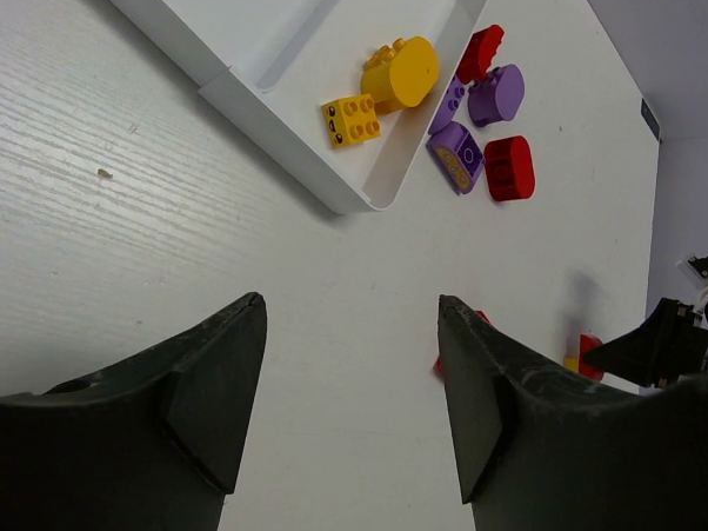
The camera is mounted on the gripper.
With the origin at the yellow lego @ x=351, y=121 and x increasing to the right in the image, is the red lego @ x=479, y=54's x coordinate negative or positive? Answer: positive
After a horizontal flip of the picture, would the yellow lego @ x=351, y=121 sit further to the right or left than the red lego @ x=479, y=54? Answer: right
